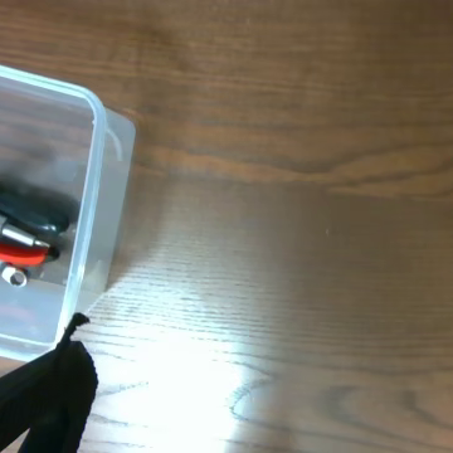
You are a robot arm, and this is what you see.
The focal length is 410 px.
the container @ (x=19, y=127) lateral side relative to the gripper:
left
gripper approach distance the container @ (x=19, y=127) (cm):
27.5
